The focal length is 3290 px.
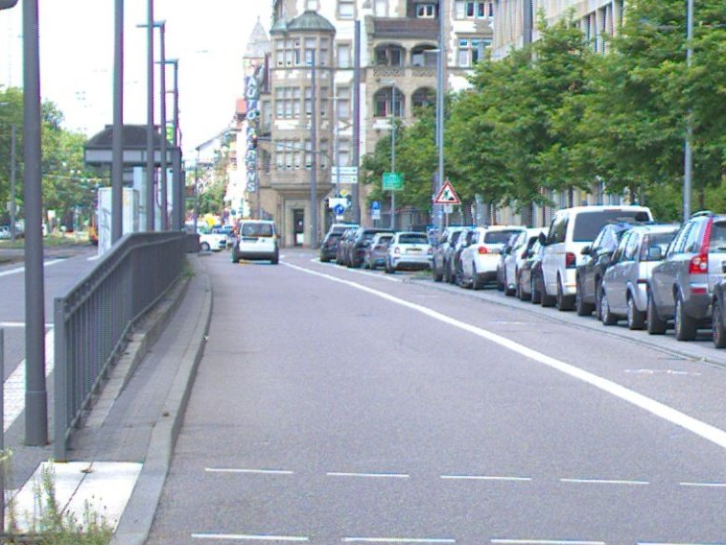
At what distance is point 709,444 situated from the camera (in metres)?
19.7

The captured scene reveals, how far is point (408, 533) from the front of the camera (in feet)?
45.9

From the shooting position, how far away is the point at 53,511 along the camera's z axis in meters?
15.2

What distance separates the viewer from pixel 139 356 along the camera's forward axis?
978 inches

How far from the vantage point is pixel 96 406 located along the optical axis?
20.2 metres

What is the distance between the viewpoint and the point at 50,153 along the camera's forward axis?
20375 mm

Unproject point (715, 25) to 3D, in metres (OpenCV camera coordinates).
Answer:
(6.93, -4.83, 64.41)

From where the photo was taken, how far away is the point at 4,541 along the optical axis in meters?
13.1

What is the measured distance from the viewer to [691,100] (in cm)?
7366

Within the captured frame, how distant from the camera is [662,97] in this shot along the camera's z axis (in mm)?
73750
